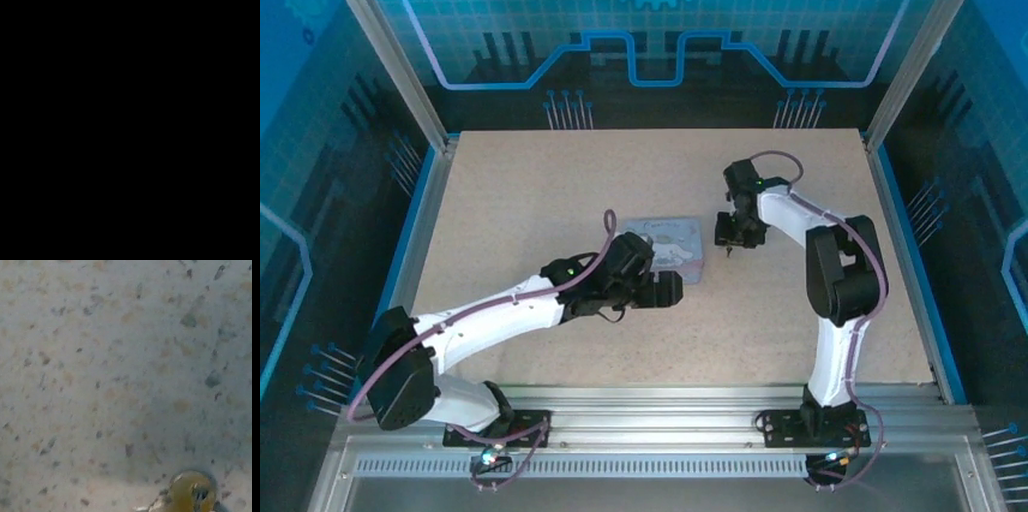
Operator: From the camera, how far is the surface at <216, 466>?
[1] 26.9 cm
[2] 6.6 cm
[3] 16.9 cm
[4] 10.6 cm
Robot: [4]
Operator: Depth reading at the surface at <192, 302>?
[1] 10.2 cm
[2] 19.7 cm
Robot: [1]
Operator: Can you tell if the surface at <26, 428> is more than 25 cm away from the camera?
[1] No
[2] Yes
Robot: [1]
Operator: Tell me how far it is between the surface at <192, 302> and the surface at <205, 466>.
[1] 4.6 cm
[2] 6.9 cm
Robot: [1]
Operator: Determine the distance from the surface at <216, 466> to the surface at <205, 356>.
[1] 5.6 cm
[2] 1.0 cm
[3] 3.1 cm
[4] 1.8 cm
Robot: [3]
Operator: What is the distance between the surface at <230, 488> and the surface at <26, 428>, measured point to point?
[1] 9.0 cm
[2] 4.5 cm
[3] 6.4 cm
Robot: [3]
